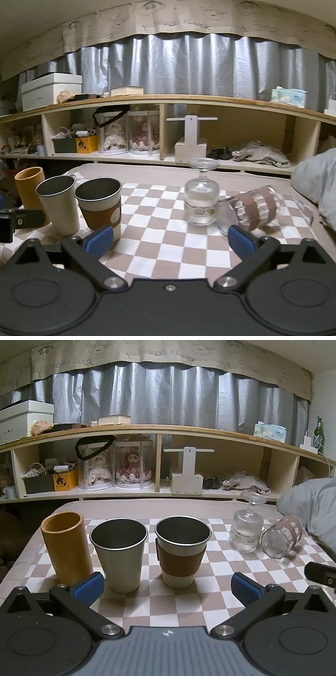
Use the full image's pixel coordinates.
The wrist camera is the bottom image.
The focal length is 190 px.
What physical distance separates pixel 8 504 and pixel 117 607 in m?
0.952

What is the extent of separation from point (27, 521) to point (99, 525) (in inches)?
33.27

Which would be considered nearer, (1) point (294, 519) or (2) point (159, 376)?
(1) point (294, 519)

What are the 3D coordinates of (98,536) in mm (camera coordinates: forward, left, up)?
(277, 106, -41)

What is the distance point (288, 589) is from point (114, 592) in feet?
1.052

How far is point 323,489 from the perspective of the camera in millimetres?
612

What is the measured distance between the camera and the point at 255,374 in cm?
87.5

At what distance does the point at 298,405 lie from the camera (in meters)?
0.988

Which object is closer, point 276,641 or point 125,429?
point 276,641

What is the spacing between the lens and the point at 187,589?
11.93 inches

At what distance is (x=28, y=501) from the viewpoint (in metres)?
0.764

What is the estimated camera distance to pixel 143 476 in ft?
2.787

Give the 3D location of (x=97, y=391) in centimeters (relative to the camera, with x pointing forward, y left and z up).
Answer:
(91.1, 39.6, 67.8)

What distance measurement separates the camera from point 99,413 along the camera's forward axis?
3.172ft

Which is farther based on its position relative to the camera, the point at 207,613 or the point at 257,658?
the point at 207,613

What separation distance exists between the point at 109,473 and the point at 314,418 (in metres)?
1.374

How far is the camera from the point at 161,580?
1.054 ft

